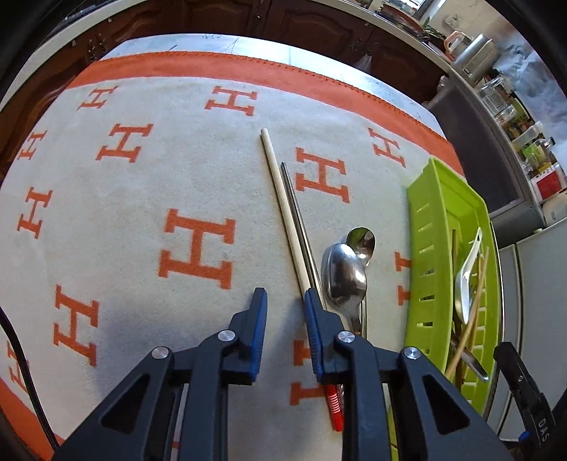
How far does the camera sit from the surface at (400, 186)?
19.7 centimeters
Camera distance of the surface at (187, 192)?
13.7 centimeters
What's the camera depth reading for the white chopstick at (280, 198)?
15.1 centimeters
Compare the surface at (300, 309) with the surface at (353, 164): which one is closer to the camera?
The surface at (300, 309)
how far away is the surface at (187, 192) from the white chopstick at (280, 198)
6.6 centimeters
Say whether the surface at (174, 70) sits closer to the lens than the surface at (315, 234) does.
Nope
